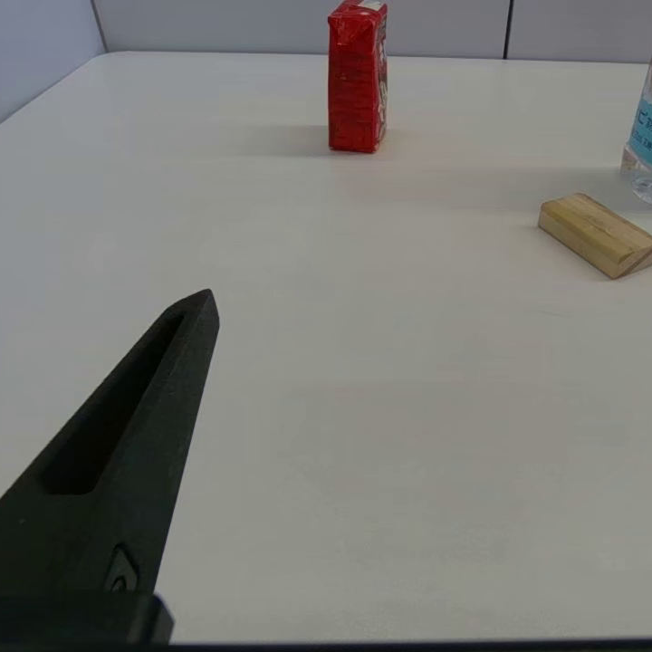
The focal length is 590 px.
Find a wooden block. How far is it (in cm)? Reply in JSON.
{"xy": [584, 225], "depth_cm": 31.2}
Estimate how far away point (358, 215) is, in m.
0.346
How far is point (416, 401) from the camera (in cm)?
23.4
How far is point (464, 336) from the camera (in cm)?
26.4
